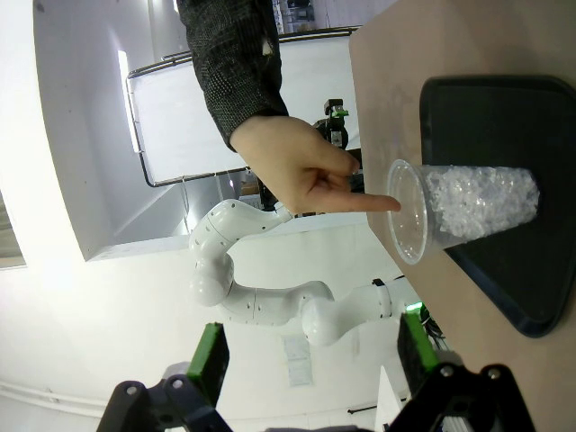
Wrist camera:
Question: Depth reading at point [139, 178]?
Answer: about 10.1 feet

Question: In the actual world, the black tray located at [503, 117] is how far from point [47, 414]?
Answer: about 12.9 feet

Question: Depth of the black tray located at [503, 117] from the viewer?
Answer: about 0.9 feet

Question: Let me check the distance from point [49, 256] to point [424, 52].
Answer: about 8.3 feet

Question: Checking: how far is point [47, 414] from my camera right now?
Answer: about 7.2 feet

Question: Compare point [453, 57] with point [57, 47]: which one is closer to the camera?
Answer: point [453, 57]

Question: Depth to point [309, 368], please.
Answer: about 7.9 feet

Question: How far would I have to move to get from point [309, 368] to point [139, 178] in a straight line?
Answer: about 8.1 feet

